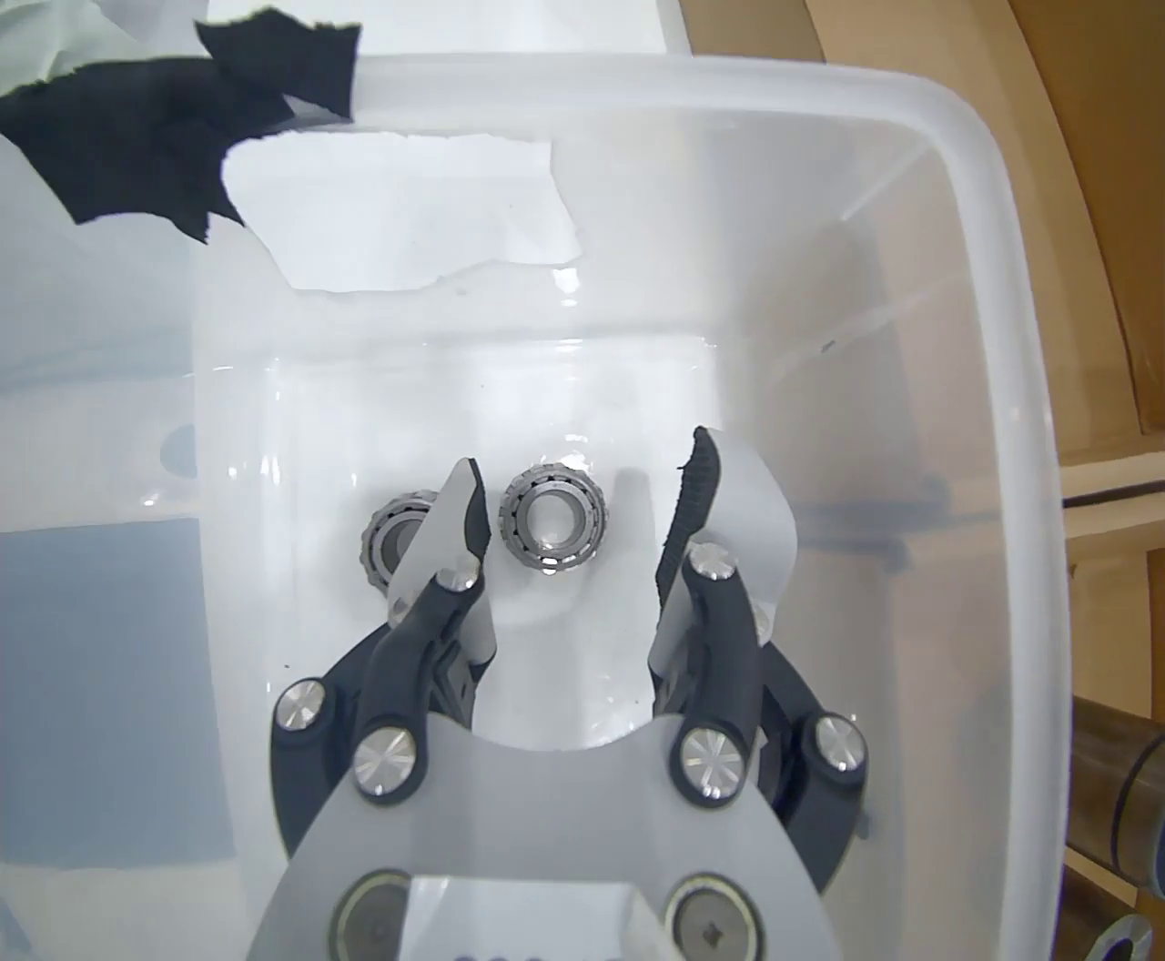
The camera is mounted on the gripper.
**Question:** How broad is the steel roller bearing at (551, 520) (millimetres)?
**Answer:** Close to 36mm.

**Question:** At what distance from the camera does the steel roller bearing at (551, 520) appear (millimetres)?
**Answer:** Somewhere near 153mm.

